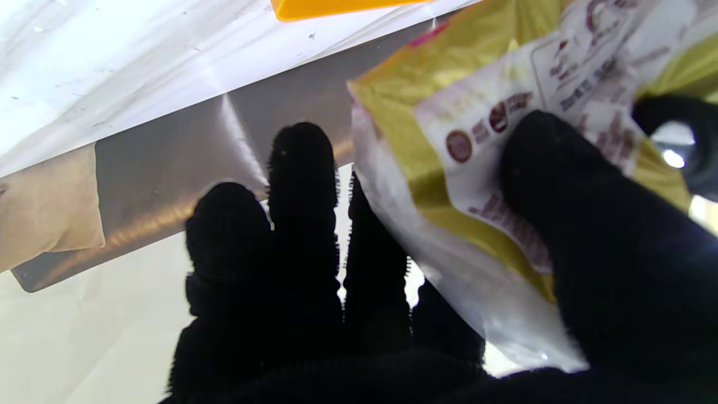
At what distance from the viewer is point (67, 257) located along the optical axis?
45.6 cm

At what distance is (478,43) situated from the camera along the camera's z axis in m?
0.076

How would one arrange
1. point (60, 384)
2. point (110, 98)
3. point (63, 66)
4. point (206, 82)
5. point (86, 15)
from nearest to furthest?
1. point (86, 15)
2. point (63, 66)
3. point (110, 98)
4. point (206, 82)
5. point (60, 384)

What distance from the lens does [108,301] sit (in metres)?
0.472

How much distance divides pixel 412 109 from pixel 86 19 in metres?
0.247

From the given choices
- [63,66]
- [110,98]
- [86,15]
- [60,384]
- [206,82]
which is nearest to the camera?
[86,15]

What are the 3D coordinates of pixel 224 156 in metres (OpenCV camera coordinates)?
(-0.218, -0.076, 0.502)

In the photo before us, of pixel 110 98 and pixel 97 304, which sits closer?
pixel 110 98

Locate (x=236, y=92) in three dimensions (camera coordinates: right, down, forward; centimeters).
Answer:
(-19.8, -18.2, 50.1)

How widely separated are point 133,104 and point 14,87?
14.4cm

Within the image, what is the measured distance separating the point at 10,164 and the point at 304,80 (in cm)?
41.8

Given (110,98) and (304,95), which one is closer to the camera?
(110,98)

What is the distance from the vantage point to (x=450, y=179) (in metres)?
0.078

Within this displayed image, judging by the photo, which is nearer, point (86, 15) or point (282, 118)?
point (86, 15)

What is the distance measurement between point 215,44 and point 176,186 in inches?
10.47

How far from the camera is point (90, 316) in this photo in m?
0.467

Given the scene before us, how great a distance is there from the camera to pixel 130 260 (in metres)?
0.477

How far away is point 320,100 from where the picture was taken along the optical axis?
0.532 m

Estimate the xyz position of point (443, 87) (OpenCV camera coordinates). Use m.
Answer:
(0.021, -0.029, 0.076)

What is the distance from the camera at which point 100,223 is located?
1.526 feet

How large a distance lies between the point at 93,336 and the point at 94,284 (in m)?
0.081

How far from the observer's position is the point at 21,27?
0.587ft

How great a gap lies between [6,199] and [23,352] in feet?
0.753
